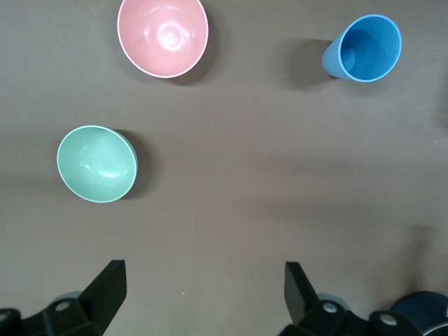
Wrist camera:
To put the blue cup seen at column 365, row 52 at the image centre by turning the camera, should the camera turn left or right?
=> Right.
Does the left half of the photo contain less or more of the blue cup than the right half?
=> Less.
